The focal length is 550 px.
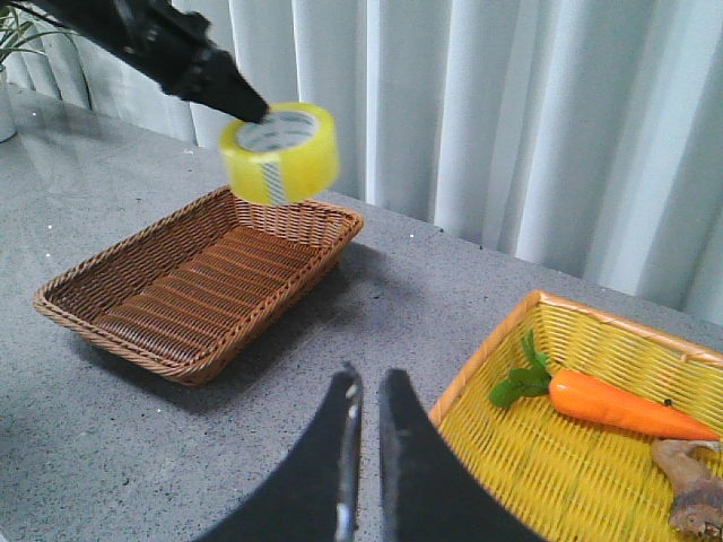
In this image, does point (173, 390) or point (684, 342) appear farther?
point (173, 390)

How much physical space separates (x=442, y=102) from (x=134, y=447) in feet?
1.911

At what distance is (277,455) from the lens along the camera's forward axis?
499 mm

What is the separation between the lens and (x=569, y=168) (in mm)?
708

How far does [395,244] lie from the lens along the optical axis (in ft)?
2.619

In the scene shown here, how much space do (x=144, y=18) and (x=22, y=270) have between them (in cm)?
47.0

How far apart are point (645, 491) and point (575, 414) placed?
0.263 ft

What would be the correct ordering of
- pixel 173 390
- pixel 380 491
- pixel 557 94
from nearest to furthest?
pixel 380 491 → pixel 173 390 → pixel 557 94

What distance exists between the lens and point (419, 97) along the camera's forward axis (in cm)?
80.2

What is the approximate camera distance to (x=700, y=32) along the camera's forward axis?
556 millimetres

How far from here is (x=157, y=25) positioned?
1.499 ft

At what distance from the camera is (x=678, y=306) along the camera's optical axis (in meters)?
0.728

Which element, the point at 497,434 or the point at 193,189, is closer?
the point at 497,434

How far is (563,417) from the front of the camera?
1.709ft

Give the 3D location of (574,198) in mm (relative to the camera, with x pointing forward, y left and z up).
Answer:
(730, -274, 80)

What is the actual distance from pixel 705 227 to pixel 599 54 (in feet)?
0.791

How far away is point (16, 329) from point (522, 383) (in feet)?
1.885

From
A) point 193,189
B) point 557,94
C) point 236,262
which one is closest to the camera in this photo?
point 557,94

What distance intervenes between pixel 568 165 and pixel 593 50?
0.139 meters

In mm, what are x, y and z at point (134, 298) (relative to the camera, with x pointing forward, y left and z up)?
(674, 280, -48)

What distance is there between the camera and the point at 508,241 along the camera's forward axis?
2.702 feet

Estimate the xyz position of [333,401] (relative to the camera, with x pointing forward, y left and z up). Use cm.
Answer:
(9.6, 0.6, -2.5)

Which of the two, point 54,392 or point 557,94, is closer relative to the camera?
point 54,392
